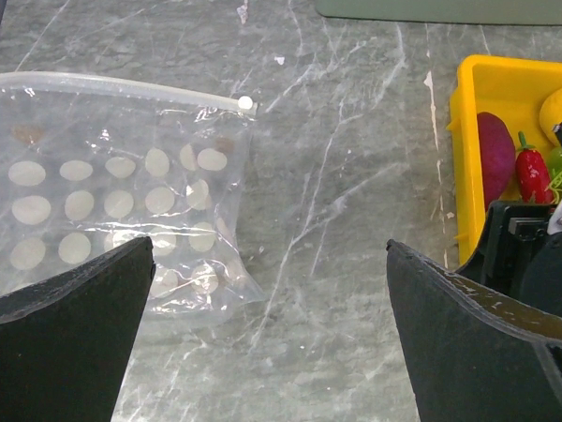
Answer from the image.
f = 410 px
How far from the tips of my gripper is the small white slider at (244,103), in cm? 32.7 cm
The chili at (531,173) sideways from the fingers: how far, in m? right by 0.261 m
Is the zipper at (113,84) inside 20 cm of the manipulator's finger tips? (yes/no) no
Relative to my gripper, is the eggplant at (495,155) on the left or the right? right
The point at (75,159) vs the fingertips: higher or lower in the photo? higher
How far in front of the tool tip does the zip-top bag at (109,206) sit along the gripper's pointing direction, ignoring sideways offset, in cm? 17.2 cm
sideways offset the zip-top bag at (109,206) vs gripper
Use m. left by 0.175 m
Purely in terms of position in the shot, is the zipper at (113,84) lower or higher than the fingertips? higher
